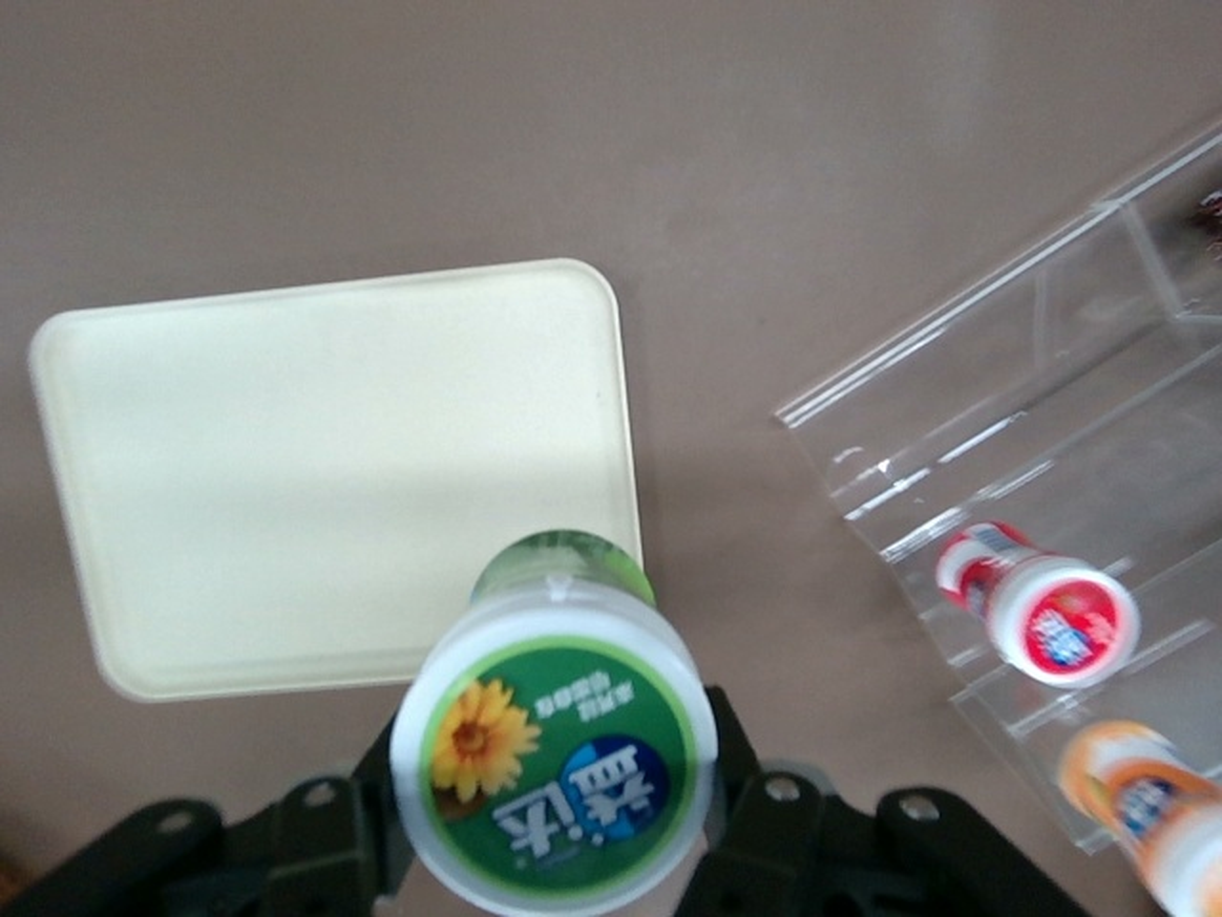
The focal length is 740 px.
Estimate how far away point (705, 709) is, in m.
0.123
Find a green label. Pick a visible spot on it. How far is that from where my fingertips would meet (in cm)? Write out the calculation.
Where the fingertips would meet: pixel (573, 712), depth ≈ 15.5 cm
Green label: pixel (558, 782), depth ≈ 12.2 cm
Ahead = object depth - fingertip depth = 12.2 - 15.5 = -3.3 cm
Right of the fingertips ≈ 0.0 cm
Down from the fingertips ≈ 0.0 cm
Total distance = √(ahead² + right² + down²) = √((-3.3)² + 0.0² + 0.0²) = 3.3 cm
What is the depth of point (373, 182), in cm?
45.4
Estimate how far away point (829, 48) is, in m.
0.436
